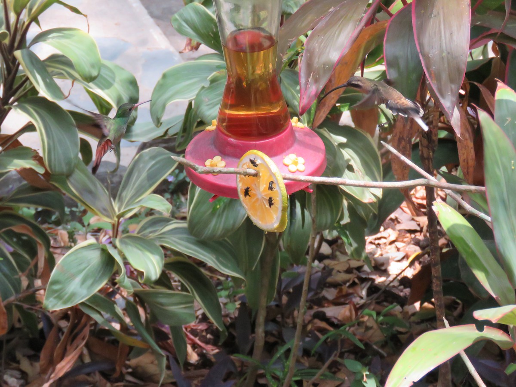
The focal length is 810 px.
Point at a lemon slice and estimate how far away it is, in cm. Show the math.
Position in the image: (263, 192)
Opposite edges: (250, 151), (274, 231)
Span in the image = √((274 − 250)² + (231 − 151)²) = 84 px
Actual span ≈ 7.9 cm
Depth = focal length × actual span / span in the image = 810 × 7.9 / 84 = 76.2 cm
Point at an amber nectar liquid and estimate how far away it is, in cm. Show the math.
Position in the image: (252, 87)
Opposite edges: (248, 29), (253, 139)
Span in the image = √((253 − 248)² + (139 − 29)²) = 110 px
Actual span ≈ 12.4 cm
Depth = focal length × actual span / span in the image = 810 × 12.4 / 110 = 91.3 cm
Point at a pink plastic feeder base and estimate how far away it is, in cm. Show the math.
Position in the image: (267, 146)
Opposite edges: (185, 167), (325, 151)
Span in the image = √((325 − 185)² + (167 − 151)²) = 141 px
Actual span ≈ 15.6 cm
Depth = focal length × actual span / span in the image = 810 × 15.6 / 141 = 89.6 cm
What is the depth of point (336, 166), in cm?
114.2
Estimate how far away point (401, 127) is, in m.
1.004
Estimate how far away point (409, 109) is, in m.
0.856
